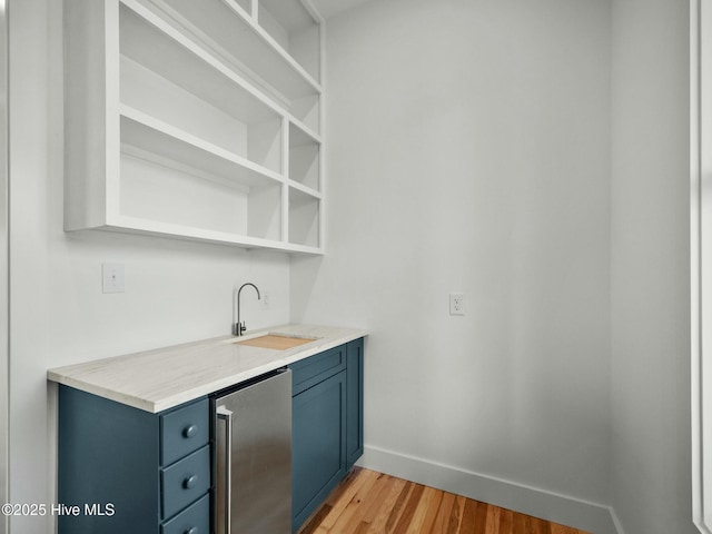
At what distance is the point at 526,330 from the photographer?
5.75ft

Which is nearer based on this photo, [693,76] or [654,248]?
[693,76]

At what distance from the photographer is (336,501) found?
180 centimetres

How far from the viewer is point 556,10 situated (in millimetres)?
1720

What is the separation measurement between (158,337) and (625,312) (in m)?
2.05

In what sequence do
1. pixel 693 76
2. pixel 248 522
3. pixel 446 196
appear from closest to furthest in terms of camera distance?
pixel 693 76, pixel 248 522, pixel 446 196

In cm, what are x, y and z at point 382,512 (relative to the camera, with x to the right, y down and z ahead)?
(13, 124, 172)

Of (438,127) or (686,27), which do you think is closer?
(686,27)

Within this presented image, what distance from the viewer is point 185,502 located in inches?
39.4

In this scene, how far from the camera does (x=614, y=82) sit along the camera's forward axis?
1.57 metres

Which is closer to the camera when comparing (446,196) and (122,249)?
(122,249)

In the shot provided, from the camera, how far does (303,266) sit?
7.80 ft

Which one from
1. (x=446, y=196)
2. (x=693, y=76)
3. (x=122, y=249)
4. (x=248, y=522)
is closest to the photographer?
(x=693, y=76)

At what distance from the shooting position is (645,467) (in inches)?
49.7

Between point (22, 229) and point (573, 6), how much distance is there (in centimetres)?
253

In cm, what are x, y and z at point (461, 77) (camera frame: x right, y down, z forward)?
(60, -108, 193)

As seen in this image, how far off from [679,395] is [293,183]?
1.87m

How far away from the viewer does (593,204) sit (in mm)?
1630

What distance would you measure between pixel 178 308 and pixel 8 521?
2.85ft

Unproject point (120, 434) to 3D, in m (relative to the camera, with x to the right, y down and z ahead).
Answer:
(-0.70, 0.50, 1.02)

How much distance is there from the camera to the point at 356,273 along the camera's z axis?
219 cm

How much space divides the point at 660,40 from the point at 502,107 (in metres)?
0.70

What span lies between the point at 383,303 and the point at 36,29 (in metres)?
1.89
